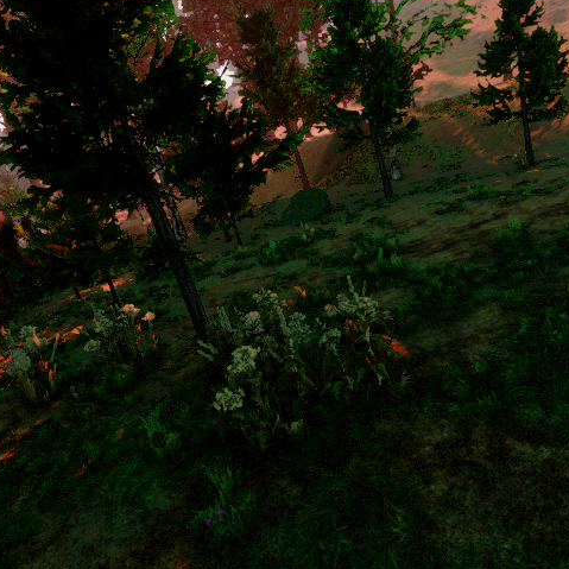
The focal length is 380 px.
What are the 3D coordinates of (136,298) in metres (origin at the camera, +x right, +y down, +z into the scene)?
(-4.38, 0.38, 11.04)

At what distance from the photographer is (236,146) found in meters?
4.03

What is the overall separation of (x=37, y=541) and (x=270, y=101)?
86.4 feet

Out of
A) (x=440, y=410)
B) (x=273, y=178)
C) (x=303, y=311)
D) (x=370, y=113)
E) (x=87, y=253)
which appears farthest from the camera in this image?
(x=273, y=178)

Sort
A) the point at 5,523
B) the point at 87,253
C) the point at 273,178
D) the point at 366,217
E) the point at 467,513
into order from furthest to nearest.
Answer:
the point at 273,178 > the point at 366,217 > the point at 87,253 > the point at 5,523 > the point at 467,513

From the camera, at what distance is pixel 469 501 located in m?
2.56

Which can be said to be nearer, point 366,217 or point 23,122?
point 23,122

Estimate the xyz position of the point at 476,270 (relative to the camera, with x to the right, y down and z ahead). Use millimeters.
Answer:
(3027, -249, 6122)

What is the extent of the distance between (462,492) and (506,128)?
24.7 metres

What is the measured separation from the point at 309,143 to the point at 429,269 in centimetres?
3318

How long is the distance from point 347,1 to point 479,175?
8.97 meters

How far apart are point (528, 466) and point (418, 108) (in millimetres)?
35969

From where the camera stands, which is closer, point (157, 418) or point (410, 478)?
point (410, 478)

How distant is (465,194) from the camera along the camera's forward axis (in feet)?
42.8

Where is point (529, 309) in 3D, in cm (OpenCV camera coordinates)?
(286, 27, 460)

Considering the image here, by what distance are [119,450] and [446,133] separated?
26757mm

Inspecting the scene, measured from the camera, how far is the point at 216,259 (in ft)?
48.7

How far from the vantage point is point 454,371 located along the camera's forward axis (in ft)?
12.4

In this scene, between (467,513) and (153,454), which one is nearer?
(467,513)

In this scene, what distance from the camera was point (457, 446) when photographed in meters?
3.00

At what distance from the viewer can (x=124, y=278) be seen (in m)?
17.4

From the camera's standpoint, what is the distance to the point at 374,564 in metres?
2.28

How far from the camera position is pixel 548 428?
292 cm
